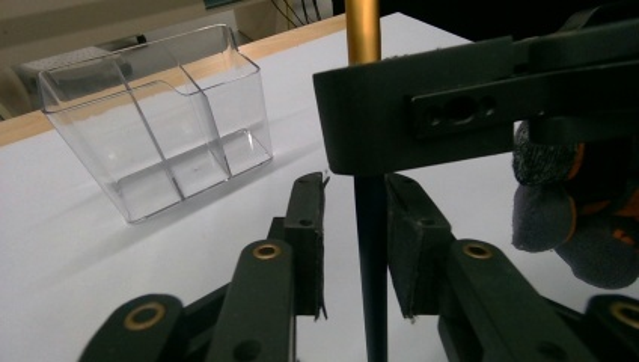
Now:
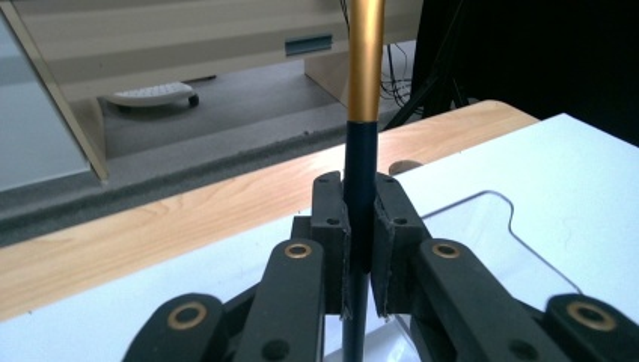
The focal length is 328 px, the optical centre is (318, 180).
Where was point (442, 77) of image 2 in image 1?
hidden
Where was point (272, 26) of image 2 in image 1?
out of view
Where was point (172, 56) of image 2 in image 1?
[84, 17]
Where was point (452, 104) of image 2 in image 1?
hidden
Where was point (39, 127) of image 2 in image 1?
out of view
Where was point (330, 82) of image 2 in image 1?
[261, 35]
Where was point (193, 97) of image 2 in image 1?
[124, 65]
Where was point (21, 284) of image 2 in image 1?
out of view
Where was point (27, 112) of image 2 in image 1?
out of view
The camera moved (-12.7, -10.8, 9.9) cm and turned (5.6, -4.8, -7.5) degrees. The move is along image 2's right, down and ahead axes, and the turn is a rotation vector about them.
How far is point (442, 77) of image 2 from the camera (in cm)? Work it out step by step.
Match in image 1: hidden, so can't triangulate
Estimated depth ≈ 129.6 cm
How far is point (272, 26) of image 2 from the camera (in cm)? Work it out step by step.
Match in image 1: out of view, so can't triangulate
Estimated depth ≈ 121.4 cm
